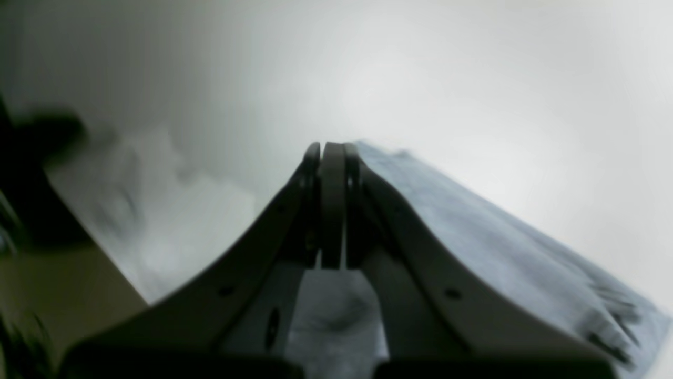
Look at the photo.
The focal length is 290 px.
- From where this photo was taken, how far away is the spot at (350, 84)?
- Somewhere near 23.6cm.
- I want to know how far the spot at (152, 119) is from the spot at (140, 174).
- Close to 5.7cm.
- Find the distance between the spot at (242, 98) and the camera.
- Looks like 26.0cm.
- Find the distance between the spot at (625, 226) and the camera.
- That's 19.0cm.
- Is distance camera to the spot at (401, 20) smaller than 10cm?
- no
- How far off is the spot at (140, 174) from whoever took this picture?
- That's 29.1cm.
